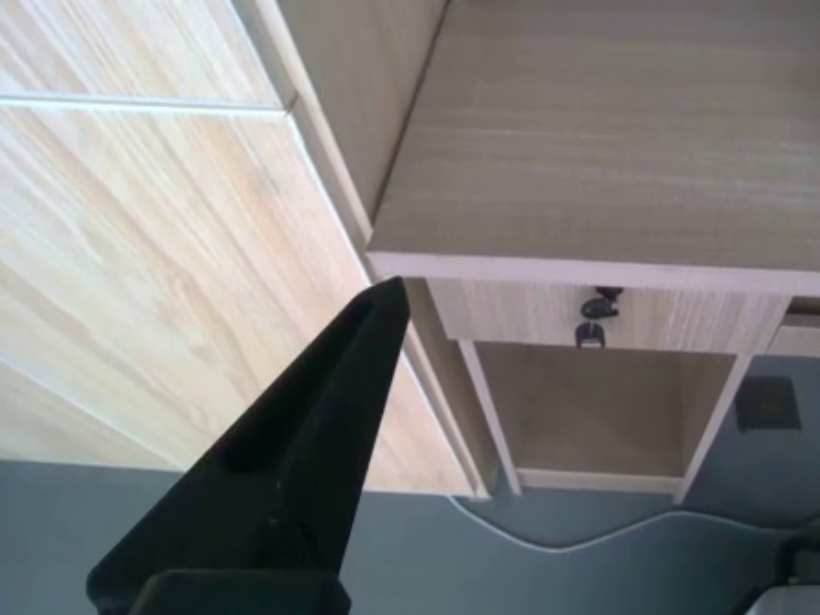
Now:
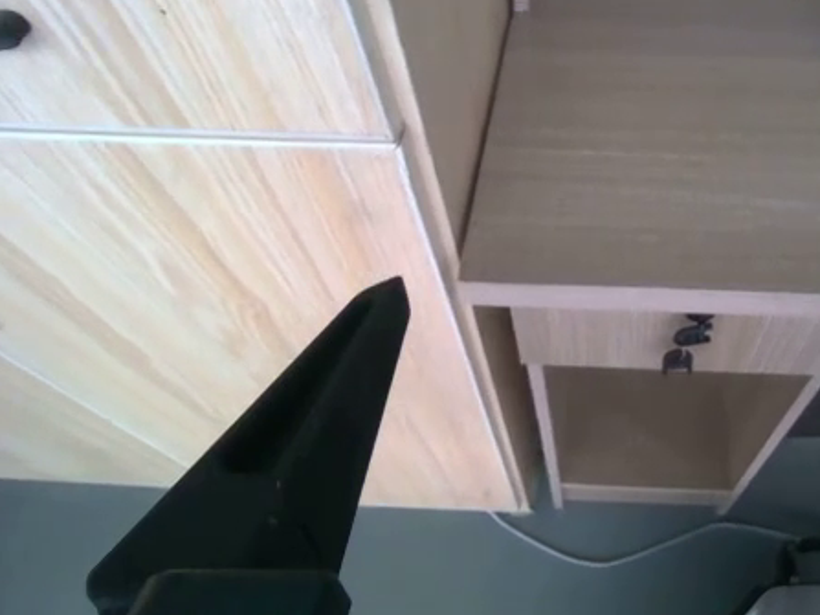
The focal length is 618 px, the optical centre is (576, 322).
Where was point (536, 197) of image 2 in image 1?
[452, 173]
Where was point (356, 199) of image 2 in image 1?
[259, 167]
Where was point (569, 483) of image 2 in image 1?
[523, 469]
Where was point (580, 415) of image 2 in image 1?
[538, 403]
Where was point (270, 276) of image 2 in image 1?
[191, 245]
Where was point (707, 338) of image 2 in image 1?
[614, 312]
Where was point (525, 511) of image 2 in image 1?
[483, 496]
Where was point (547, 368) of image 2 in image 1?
[477, 344]
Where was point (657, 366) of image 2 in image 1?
[573, 341]
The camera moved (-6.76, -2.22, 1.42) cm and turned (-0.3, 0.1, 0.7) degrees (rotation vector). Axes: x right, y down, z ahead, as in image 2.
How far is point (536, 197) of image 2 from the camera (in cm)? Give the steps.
Match in image 1: (452, 173)
Lens distortion: small
With the camera's turn undone = (452, 173) rotated by (0.3, -0.1, -0.7) degrees = (449, 171)
Shift in x = 449 - 536 = -87 px
Pixels from centre = 449 - 576 = -127 px
Depth = (focal length * move right - pixels from centre * move ahead) / shift = (618 * (-6.76) - (-127) * 1.42) / (-87) = (-4177.68 - (-180.34)) / (-87) = -3997.34 / (-87) = 45.9 cm
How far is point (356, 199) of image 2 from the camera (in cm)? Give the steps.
Match in image 1: (259, 167)
Lens distortion: small
With the camera's turn undone = (259, 167) rotated by (0.3, -0.1, -0.7) degrees = (255, 167)
Shift in x = 255 - 356 = -101 px
Pixels from centre = 255 - 576 = -321 px
Depth = (focal length * move right - pixels from centre * move ahead) / shift = (618 * (-6.76) - (-321) * 1.42) / (-101) = (-4177.68 - (-455.82)) / (-101) = -3721.86 / (-101) = 36.9 cm
